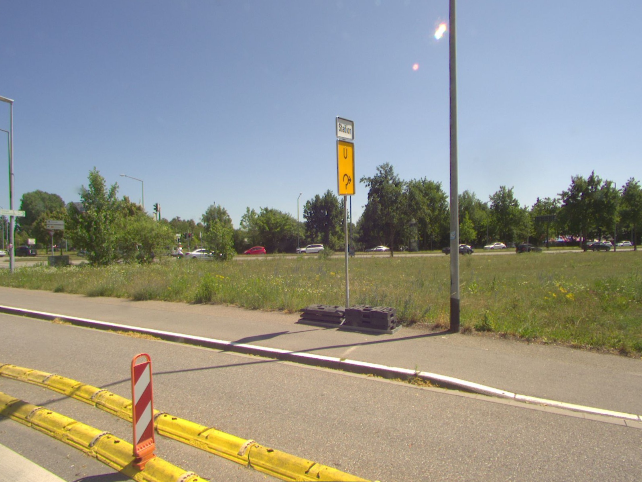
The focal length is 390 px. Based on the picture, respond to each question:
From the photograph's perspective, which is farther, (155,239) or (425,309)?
(155,239)

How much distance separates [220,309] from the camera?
354 inches

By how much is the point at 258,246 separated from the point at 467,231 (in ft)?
125

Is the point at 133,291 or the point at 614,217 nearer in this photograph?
the point at 133,291

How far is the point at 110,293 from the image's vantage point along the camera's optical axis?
38.6 ft

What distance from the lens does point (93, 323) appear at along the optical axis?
7994 millimetres

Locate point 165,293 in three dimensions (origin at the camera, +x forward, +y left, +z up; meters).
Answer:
(10.96, 4.34, -1.42)

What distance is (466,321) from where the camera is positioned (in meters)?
6.71

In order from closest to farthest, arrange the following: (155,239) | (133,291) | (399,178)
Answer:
(133,291), (155,239), (399,178)

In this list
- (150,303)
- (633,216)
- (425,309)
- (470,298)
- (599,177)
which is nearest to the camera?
(425,309)

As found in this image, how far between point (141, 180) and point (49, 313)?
46002 millimetres

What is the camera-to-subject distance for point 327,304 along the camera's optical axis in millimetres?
8760

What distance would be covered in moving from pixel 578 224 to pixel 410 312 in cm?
5646

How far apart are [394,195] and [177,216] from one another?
33354mm

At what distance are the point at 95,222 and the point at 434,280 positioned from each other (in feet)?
66.1

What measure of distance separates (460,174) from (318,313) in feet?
10.9

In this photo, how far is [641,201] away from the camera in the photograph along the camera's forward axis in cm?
5615

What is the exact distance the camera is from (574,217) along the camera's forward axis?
54000 millimetres

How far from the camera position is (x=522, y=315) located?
7.34m

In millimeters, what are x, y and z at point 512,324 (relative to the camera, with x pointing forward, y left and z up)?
(6183, -3024, -1265)

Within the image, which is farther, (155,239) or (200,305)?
(155,239)

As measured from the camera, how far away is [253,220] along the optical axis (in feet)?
228

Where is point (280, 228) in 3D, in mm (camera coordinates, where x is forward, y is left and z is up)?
(68946, 7055, 2139)
